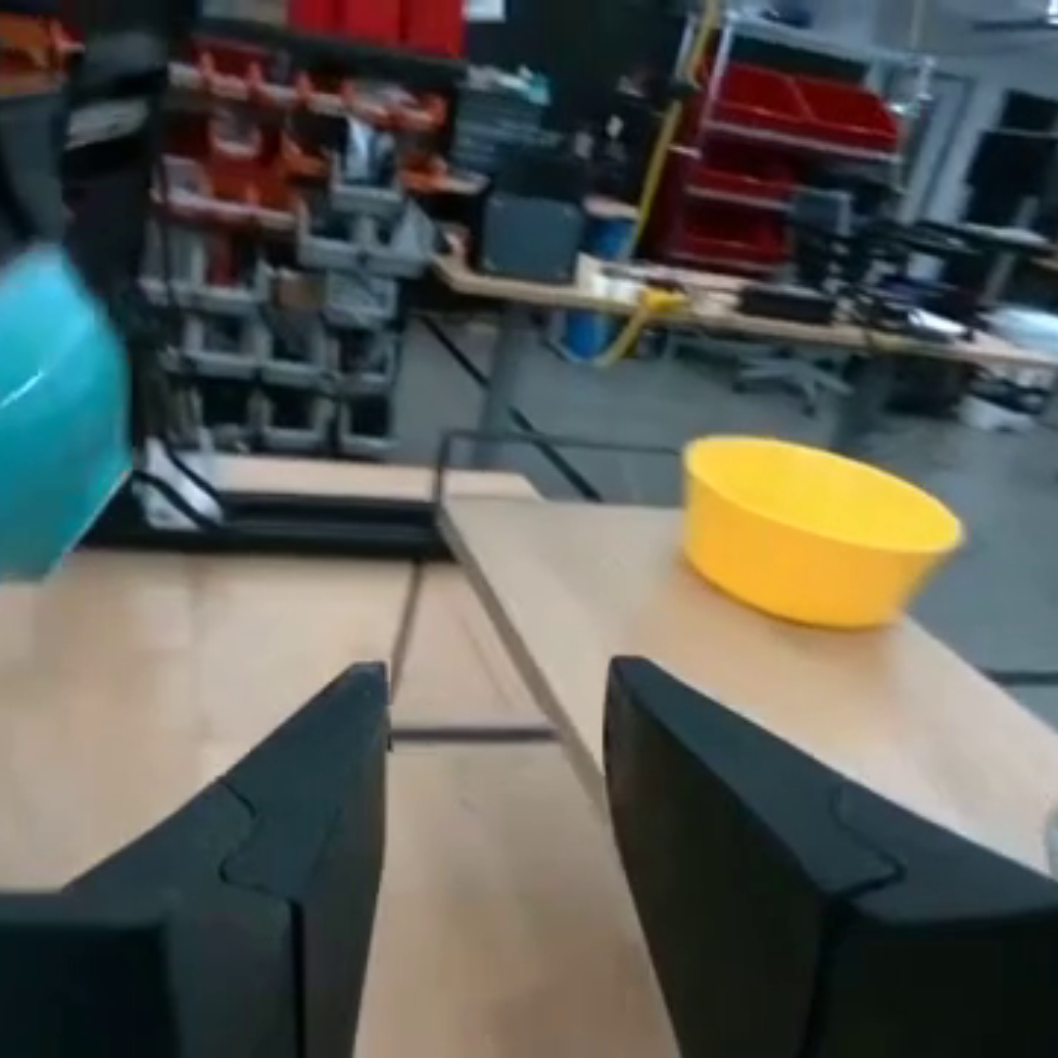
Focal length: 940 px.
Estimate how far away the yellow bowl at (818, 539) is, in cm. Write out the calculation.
True size: about 10.1 cm
Opposite edges: (687, 501), (930, 570)
Size in pixels = sqrt((930 - 687)^2 + (570 - 501)^2) = 253 px
Distance = focal length * true size / size in pixels = 940 * 10.1 / 253 = 37.5 cm
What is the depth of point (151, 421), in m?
0.634
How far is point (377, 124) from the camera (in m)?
2.146
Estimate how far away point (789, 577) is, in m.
0.385
